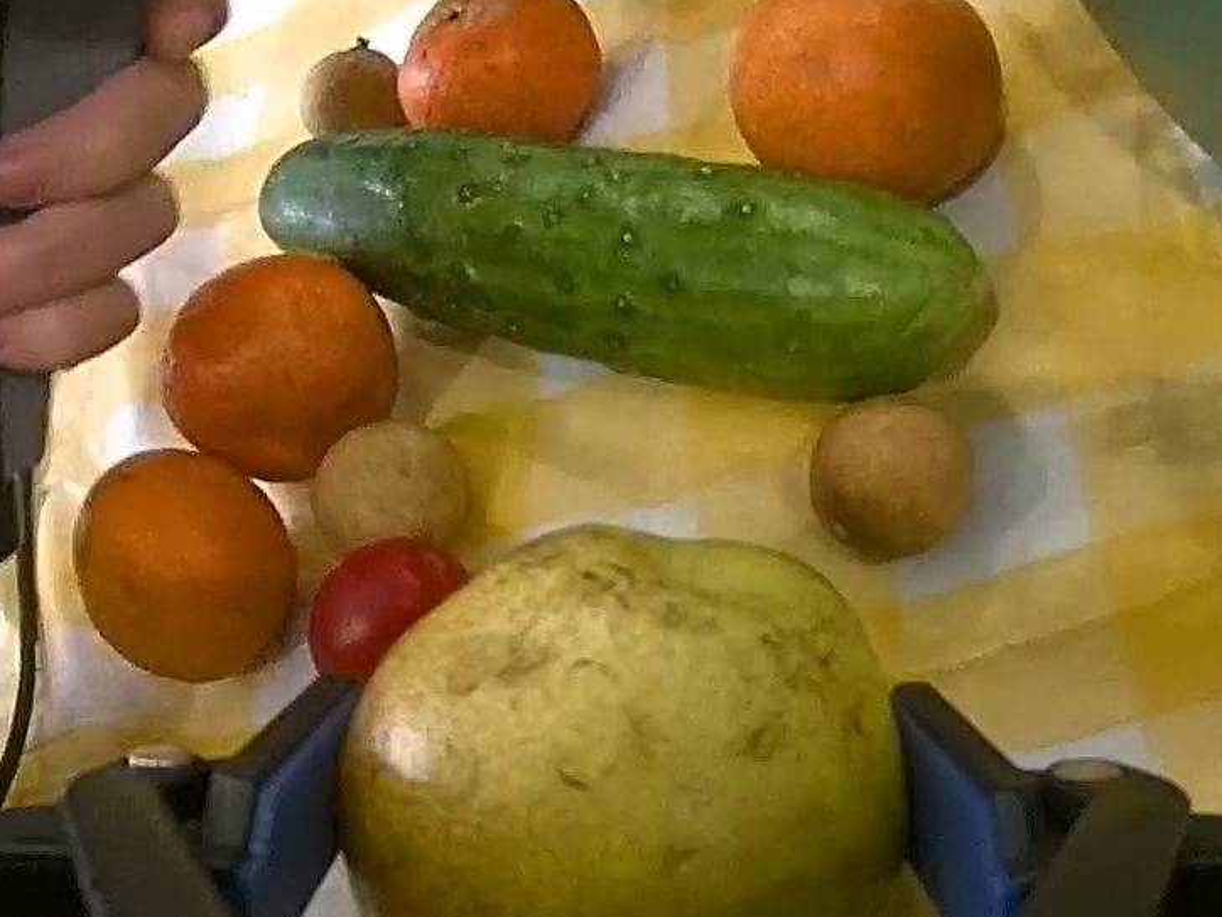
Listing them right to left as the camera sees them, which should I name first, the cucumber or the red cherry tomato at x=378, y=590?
The cucumber.
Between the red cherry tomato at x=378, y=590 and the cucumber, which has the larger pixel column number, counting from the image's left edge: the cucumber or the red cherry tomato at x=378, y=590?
The cucumber.
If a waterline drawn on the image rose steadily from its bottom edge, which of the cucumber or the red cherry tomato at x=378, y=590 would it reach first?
The red cherry tomato.
